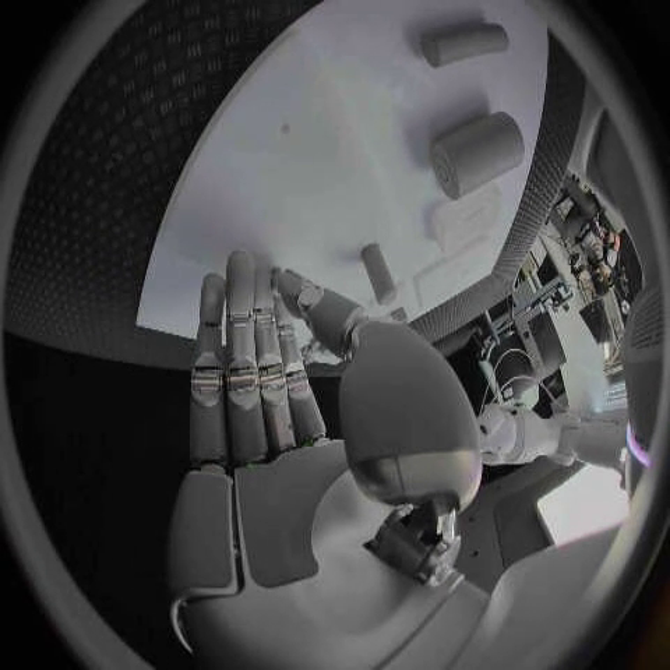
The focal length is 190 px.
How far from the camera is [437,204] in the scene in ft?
0.413

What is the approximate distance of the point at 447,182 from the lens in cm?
8.8

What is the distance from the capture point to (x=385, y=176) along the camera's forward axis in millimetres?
97

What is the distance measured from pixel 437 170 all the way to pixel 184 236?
0.517 feet

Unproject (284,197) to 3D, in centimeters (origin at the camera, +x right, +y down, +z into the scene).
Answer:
(-2.5, -5.9, 9.0)

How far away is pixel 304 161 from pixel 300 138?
10 millimetres

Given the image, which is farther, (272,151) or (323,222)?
(323,222)

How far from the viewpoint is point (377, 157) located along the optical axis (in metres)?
0.086

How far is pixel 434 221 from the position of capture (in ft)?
0.468

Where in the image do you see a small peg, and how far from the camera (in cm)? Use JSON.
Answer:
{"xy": [378, 270], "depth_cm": 13.0}

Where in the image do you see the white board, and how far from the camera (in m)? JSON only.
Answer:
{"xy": [313, 161], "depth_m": 0.078}

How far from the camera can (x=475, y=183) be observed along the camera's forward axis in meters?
0.079

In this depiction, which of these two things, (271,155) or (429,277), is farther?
(429,277)

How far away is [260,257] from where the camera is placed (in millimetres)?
119

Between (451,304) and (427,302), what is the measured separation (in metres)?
0.132

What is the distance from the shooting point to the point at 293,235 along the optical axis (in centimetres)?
11.3

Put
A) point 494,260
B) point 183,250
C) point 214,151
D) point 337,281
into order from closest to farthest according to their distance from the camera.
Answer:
1. point 214,151
2. point 183,250
3. point 337,281
4. point 494,260

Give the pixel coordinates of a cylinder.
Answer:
(479, 152)

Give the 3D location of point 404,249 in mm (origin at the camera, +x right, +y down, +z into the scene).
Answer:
(72, -66, 166)

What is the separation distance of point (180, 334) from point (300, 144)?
0.595 ft
